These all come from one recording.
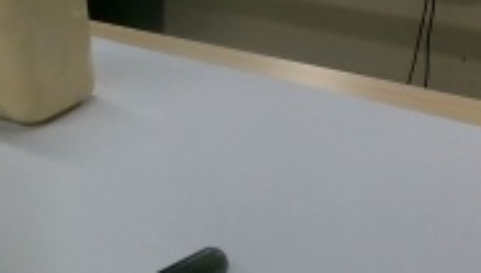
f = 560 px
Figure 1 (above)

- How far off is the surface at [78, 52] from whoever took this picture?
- About 0.422 metres
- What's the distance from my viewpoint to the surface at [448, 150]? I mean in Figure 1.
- About 0.379 metres
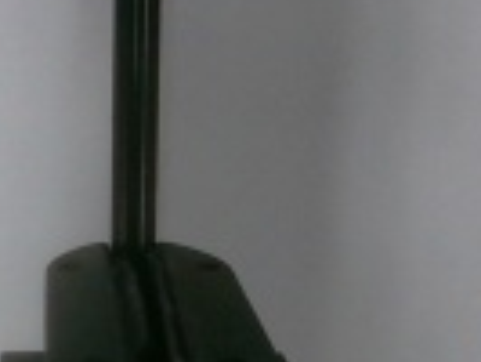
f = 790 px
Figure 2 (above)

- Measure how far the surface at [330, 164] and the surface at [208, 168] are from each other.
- About 0.029 metres
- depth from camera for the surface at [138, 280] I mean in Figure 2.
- About 0.108 metres
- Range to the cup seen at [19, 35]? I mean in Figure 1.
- About 0.376 metres
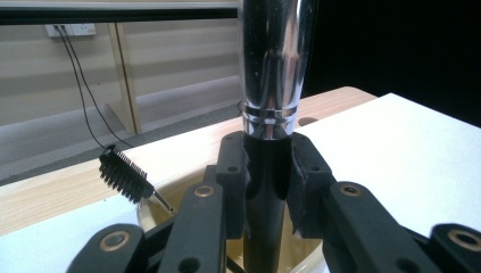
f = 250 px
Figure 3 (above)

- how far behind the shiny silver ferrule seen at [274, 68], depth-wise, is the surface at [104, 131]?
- About 1.246 metres
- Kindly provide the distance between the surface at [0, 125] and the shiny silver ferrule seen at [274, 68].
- About 1.362 metres
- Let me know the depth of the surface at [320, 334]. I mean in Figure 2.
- About 0.188 metres
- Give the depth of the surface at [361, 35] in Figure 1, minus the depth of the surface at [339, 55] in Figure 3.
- 0.310 metres
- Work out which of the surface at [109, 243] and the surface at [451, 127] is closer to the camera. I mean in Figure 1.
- The surface at [109, 243]
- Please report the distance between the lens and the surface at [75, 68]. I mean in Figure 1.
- About 0.425 metres
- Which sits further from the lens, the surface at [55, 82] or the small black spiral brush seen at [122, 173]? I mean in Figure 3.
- The surface at [55, 82]
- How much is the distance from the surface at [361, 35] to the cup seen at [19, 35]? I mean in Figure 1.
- About 1.268 metres
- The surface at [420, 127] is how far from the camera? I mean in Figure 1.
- About 0.410 metres
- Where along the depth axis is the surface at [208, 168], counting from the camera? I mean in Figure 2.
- About 0.181 metres
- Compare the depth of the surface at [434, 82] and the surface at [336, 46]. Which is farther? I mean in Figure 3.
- The surface at [336, 46]
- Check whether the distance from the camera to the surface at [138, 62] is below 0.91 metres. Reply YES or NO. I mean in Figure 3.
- NO
